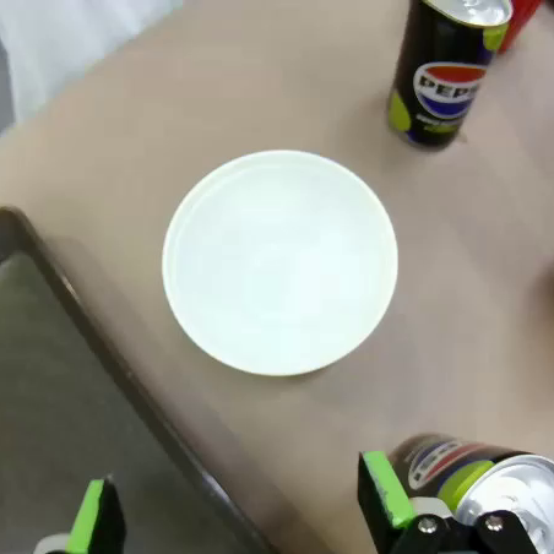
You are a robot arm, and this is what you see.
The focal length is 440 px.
Prompt: What horizontal direction, left or right, takes the dark can at (455, 37) to the white bowl at (280, 251) in this picture?
Response: left

Prompt: Taking the white bowl at (280, 251) as the starting point, is the dark can at (455, 37) up or down in the frame?
Response: up

Prompt: Is the white bowl at (280, 251) broader than 300 millimeters? True or false?
Response: false

